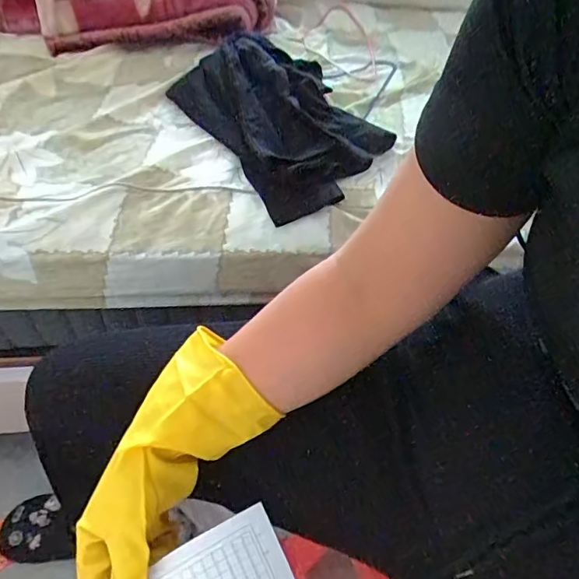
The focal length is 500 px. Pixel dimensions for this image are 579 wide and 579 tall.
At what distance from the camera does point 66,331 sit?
74.2 centimetres

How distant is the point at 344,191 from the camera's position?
727 millimetres

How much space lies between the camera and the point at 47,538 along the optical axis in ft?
2.631

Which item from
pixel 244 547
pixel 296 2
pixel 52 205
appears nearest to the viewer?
pixel 244 547

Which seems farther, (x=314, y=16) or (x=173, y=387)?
(x=314, y=16)

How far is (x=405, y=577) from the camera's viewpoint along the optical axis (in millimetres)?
394

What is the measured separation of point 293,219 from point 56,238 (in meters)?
0.312

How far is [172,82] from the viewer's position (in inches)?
34.51

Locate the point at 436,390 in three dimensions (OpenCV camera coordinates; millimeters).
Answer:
(117, 80, 399)

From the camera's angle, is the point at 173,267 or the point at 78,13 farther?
the point at 78,13

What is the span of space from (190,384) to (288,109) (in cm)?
51.1

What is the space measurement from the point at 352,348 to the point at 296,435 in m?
0.102

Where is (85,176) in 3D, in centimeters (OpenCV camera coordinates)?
(-28.9, -16.1, 71.0)

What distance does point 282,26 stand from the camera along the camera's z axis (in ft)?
3.486

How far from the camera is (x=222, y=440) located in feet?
1.310

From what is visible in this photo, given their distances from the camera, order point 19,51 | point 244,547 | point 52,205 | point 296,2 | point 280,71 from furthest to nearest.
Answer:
point 296,2
point 19,51
point 280,71
point 52,205
point 244,547

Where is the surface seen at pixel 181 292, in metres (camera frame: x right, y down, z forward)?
(-0.151, 0.004, 0.699)

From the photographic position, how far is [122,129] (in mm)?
790

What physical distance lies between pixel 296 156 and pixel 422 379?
16.73 inches

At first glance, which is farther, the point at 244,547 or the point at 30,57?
the point at 30,57

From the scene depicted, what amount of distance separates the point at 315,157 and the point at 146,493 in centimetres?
50.9

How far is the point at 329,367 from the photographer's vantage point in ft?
1.291

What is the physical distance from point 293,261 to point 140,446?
0.361 meters
